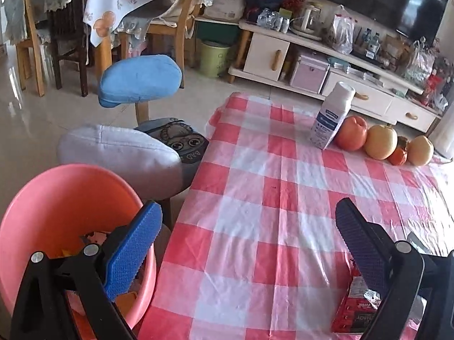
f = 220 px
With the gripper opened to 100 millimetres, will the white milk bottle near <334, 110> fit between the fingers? yep
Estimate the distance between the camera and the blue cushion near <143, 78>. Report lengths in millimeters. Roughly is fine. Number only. 559
